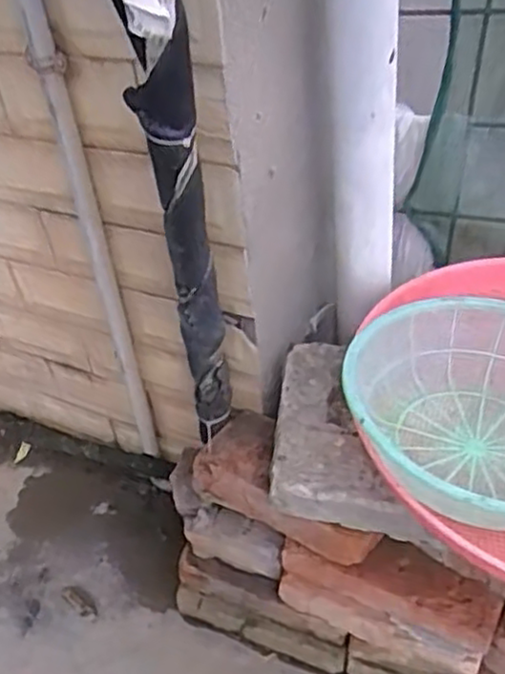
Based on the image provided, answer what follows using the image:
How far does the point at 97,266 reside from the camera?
907 mm

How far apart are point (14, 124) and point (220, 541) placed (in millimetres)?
568

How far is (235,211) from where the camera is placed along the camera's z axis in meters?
0.768

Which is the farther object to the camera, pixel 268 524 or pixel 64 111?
pixel 268 524

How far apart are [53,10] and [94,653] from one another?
80.7cm

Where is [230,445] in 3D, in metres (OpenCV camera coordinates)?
(-0.031, 0.137, 0.911)

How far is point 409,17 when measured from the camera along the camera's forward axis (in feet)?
3.100

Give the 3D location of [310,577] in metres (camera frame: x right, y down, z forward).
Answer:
(0.066, 0.285, 0.857)

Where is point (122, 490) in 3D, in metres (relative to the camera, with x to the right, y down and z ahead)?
(-0.220, 0.256, 1.182)

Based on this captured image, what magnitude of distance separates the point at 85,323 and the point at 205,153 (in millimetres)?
372

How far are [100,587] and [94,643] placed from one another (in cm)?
8.7

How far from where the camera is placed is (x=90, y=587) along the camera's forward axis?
104.8 centimetres

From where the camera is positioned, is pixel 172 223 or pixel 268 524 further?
pixel 268 524

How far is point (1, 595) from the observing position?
3.442 feet

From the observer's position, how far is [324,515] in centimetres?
78.1

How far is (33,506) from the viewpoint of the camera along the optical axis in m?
1.165

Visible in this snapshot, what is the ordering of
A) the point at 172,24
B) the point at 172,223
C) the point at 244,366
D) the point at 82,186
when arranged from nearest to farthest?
the point at 172,24
the point at 172,223
the point at 82,186
the point at 244,366

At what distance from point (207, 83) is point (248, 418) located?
0.449 meters

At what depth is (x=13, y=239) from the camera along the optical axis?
37.39 inches

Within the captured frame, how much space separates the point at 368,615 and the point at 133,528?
1.417 feet

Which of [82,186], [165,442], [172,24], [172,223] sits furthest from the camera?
[165,442]

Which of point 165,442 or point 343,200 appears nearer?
point 343,200

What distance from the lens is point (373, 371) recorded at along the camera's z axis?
84.8 cm
